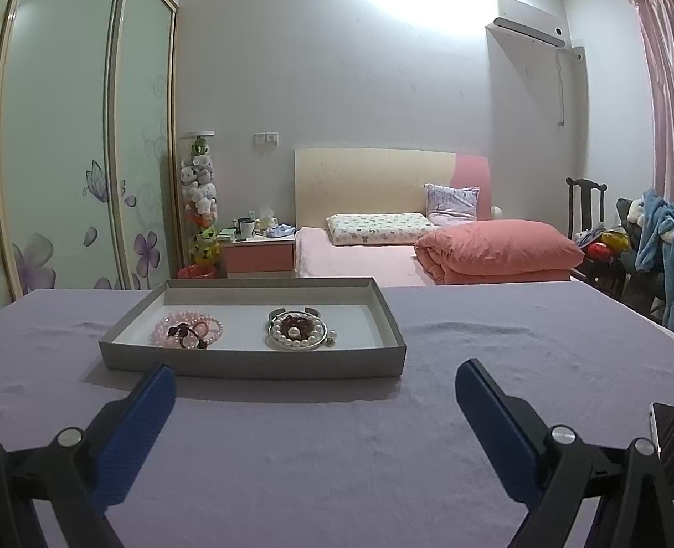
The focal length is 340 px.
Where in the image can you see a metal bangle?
(299, 332)

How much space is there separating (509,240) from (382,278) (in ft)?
1.891

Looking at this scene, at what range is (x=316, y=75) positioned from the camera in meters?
2.083

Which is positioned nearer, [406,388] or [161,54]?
[406,388]

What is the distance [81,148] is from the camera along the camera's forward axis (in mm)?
1079

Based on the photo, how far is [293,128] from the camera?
7.179ft

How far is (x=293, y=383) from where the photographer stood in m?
0.314

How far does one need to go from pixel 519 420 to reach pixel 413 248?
1.879 m

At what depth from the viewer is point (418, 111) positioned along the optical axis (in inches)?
87.46

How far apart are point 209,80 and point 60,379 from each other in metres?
2.362

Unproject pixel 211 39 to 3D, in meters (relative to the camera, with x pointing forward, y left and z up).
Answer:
(1.904, 0.876, 1.700)

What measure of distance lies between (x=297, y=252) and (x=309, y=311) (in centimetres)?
156.0

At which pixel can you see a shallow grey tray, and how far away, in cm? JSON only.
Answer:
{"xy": [251, 364], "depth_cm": 30.8}

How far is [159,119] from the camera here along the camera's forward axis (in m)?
1.862

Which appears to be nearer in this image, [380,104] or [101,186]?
[101,186]

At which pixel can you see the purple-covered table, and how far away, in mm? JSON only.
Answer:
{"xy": [318, 464], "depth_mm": 219}

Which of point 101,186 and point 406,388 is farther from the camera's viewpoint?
point 101,186

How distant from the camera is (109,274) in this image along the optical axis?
1390 millimetres

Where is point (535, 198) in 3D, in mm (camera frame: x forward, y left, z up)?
(2495, -1696, 636)

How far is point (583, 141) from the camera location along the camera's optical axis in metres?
2.327
